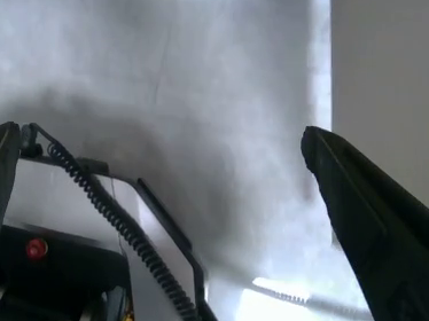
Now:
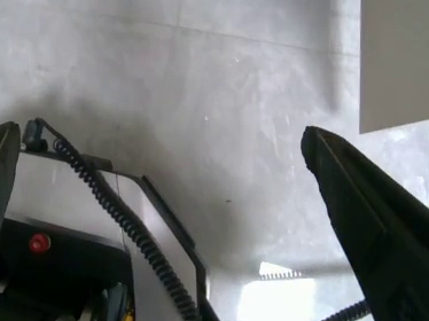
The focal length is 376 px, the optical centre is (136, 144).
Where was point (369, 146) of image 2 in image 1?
hidden
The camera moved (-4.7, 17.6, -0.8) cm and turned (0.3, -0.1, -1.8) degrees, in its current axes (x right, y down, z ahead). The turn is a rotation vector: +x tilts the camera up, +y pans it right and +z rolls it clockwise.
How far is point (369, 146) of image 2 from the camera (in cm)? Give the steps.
In image 1: hidden, so can't triangulate
Depth by eye: about 66.1 cm
